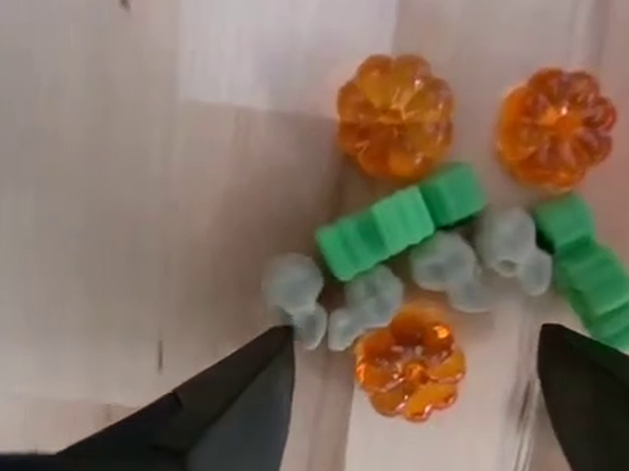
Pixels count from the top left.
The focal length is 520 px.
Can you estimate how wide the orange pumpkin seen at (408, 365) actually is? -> About 0.022 meters
